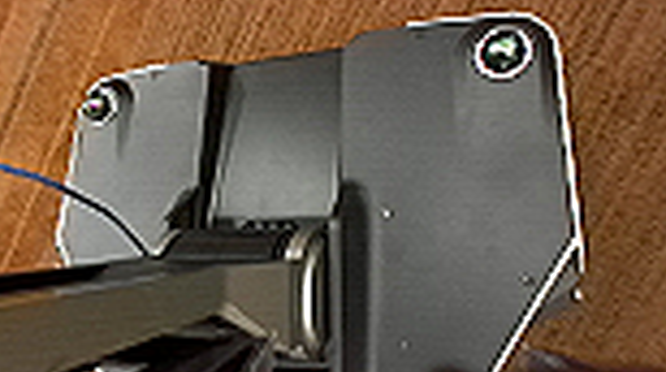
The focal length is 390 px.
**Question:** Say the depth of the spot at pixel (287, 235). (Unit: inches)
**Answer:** Somewhere near 14.4 in.

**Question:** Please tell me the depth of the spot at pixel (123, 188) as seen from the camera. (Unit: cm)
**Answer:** Roughly 53.8 cm from the viewpoint.

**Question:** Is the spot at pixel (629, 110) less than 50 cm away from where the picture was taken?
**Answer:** no

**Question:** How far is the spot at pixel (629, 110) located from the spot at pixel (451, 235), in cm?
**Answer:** Roughly 43.5 cm in a straight line.

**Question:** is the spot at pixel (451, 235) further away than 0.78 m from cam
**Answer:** no

